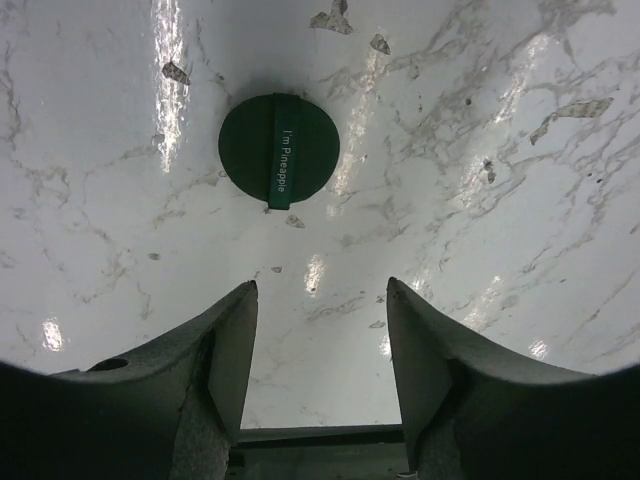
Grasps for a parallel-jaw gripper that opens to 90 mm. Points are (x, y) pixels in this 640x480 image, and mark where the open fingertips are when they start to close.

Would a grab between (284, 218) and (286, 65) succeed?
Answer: Yes

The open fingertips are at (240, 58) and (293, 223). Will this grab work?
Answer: Yes

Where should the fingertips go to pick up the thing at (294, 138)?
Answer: [[238, 212], [327, 71]]

